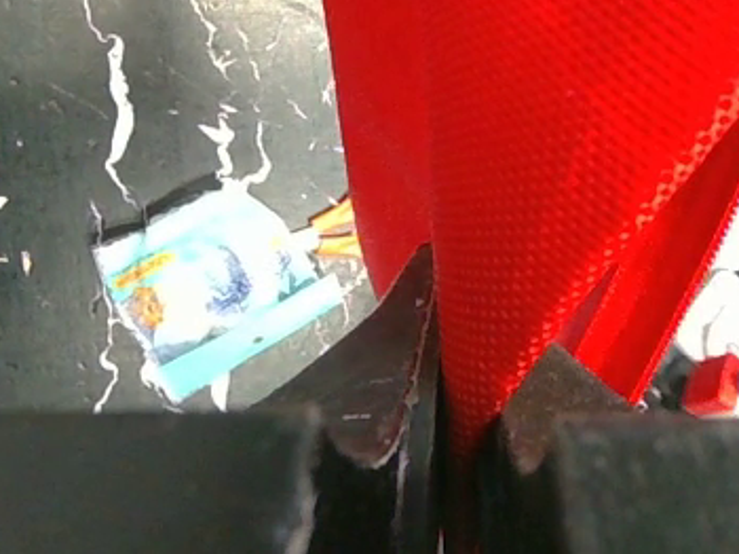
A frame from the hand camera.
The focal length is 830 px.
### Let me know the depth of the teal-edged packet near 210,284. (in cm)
32.2 cm

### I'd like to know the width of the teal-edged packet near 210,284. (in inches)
2.8 in

